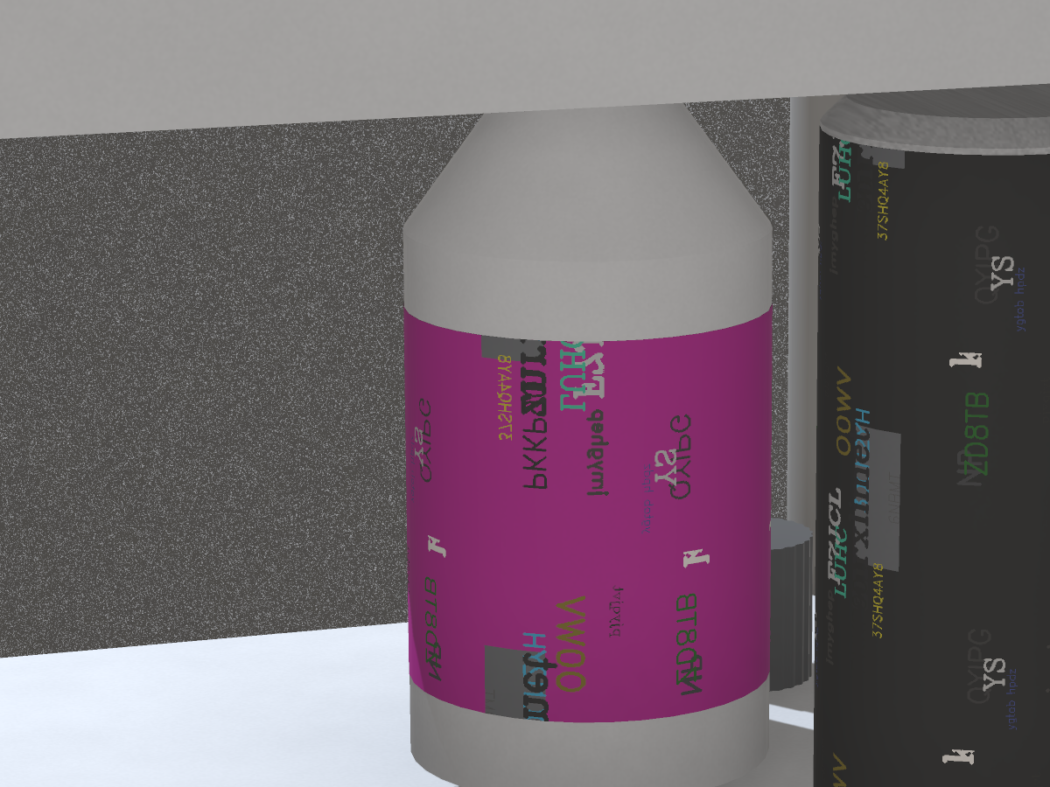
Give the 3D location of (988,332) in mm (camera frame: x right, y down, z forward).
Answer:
(71, -9, 607)

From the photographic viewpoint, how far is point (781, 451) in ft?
10.876

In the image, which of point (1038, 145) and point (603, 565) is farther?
point (603, 565)

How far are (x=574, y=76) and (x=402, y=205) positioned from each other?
2.966 metres

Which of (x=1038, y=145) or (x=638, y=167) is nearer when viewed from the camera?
(x=1038, y=145)

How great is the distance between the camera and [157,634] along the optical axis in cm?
367.6

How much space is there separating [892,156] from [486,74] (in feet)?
0.446

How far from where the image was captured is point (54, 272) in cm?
365.0

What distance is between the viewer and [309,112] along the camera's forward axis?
481 millimetres

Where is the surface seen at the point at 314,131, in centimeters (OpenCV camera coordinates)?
(-18.4, -22.9, 347.9)

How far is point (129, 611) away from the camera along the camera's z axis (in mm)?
3687

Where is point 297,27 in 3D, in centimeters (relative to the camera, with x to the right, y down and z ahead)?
(-2.7, -4.4, 47.8)

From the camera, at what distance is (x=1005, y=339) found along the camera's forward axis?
60.8 centimetres

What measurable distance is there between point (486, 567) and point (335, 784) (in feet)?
0.166

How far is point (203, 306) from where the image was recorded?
11.732ft

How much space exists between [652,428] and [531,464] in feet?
0.072

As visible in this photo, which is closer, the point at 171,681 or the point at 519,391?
the point at 519,391

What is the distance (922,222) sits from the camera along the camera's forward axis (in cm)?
60.7

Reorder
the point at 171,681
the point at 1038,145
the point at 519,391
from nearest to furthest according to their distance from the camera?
1. the point at 1038,145
2. the point at 519,391
3. the point at 171,681

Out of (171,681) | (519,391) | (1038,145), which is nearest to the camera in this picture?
(1038,145)

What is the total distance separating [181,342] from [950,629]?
3.002 m

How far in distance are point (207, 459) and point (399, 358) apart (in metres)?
0.235

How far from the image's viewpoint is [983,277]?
606 millimetres
